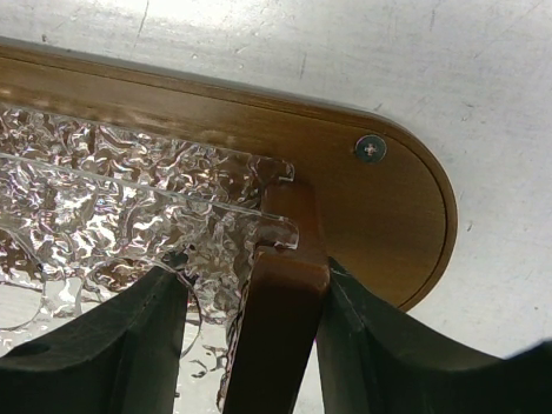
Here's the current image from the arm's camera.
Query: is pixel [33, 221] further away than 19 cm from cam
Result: no
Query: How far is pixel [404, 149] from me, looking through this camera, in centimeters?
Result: Around 17.6 cm.
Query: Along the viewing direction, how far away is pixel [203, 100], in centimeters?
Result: Looks like 17.1 cm.
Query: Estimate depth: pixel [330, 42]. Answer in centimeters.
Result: Maybe 18.8 cm.
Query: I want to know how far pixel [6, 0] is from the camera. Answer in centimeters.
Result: Around 18.5 cm.
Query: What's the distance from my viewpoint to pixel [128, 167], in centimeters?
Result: Roughly 16.8 cm from the viewpoint.
